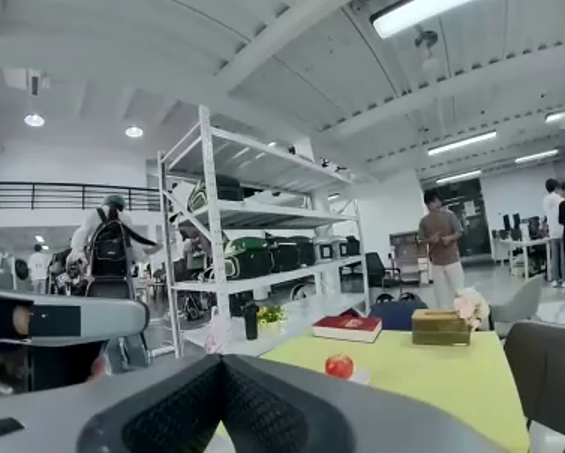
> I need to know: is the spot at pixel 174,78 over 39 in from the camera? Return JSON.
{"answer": true}
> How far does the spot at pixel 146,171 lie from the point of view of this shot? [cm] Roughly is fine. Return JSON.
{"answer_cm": 645}
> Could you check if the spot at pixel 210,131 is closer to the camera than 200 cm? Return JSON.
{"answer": true}
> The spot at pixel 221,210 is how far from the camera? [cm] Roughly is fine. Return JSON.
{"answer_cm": 116}
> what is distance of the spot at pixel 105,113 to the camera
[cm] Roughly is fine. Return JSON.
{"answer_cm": 383}
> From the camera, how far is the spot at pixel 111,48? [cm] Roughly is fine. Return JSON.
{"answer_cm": 121}
